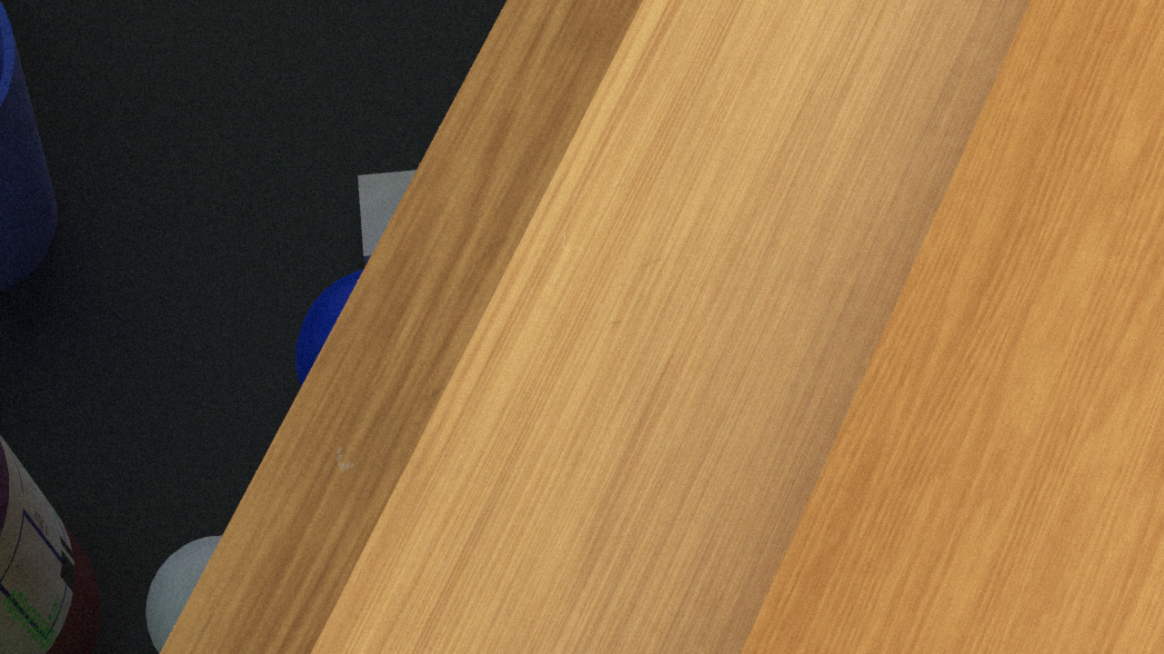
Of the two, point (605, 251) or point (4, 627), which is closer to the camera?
point (605, 251)

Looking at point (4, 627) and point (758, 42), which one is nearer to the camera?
point (758, 42)

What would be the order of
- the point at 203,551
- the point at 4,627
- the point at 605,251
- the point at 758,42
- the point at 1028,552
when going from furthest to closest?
1. the point at 1028,552
2. the point at 203,551
3. the point at 4,627
4. the point at 758,42
5. the point at 605,251

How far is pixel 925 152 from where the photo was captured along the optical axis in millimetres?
1173

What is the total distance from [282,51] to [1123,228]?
30.70 inches

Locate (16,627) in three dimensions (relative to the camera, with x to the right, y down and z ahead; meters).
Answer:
(-0.159, 0.084, 0.685)

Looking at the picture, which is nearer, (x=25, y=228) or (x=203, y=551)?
(x=203, y=551)

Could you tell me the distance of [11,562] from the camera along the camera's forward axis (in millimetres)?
659

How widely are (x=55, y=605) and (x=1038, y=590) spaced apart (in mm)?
810

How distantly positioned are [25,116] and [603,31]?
0.382 metres

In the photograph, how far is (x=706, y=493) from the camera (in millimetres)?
820

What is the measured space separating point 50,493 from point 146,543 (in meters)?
0.036

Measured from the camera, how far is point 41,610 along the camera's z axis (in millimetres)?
697

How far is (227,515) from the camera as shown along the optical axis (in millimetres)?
774

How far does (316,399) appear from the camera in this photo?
0.369m

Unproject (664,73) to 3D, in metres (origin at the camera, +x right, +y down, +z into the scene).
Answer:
(0.015, -0.045, 0.436)

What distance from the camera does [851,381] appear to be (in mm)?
1350

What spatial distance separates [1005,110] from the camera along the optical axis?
151.4 cm

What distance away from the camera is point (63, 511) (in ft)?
2.543

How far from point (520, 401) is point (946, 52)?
650 millimetres

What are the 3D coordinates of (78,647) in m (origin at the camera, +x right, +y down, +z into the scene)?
(-0.153, 0.097, 0.742)

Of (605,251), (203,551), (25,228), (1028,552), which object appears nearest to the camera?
(605,251)
